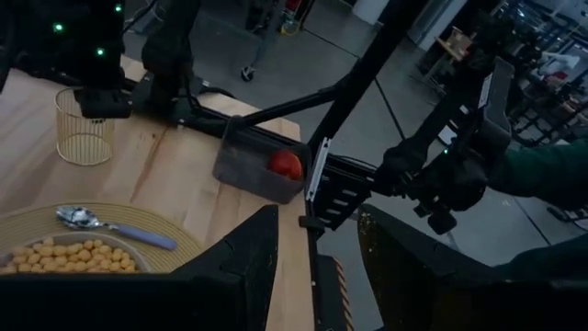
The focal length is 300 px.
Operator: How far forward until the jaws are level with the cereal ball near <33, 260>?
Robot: 6.6 inches.
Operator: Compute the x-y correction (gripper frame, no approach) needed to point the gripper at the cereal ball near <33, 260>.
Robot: Left: 11.6 inches, down: 5.8 inches.
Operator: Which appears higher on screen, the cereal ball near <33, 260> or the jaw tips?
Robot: The jaw tips.
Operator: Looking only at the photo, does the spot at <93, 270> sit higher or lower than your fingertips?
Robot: Lower.
